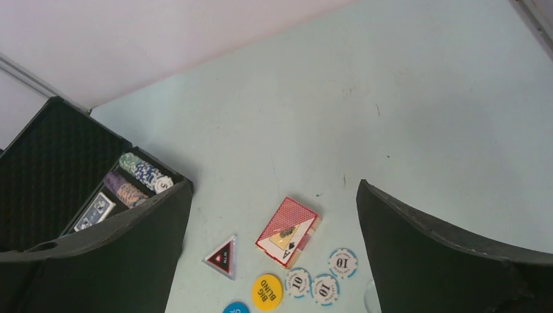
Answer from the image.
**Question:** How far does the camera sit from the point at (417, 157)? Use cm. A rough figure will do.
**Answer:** 44

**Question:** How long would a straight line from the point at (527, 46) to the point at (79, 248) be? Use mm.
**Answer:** 607

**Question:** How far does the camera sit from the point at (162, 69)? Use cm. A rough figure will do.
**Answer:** 84

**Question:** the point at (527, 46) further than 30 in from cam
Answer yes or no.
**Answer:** no

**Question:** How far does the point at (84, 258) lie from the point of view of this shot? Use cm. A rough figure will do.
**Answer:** 7

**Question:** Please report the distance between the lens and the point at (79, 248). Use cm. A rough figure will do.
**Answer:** 7

